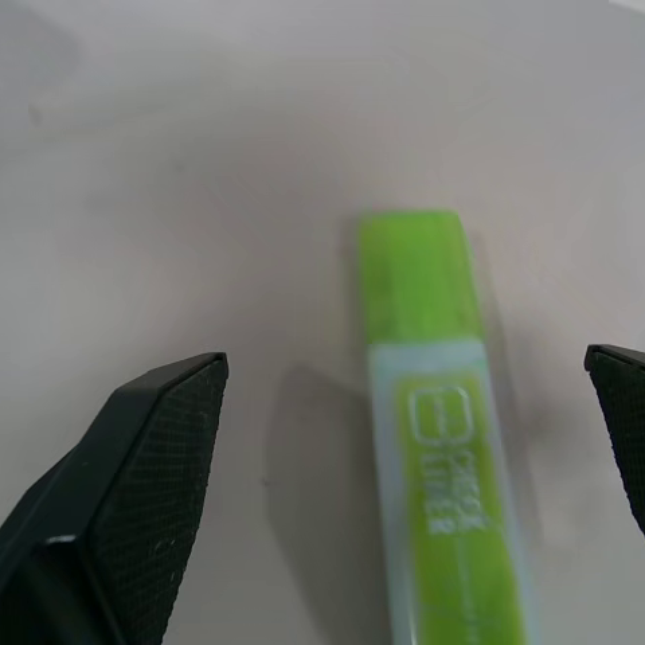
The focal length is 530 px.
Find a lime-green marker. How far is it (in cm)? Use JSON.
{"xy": [457, 587], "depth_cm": 9.5}
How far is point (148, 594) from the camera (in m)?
0.066
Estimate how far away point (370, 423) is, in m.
0.126
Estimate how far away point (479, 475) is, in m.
0.104
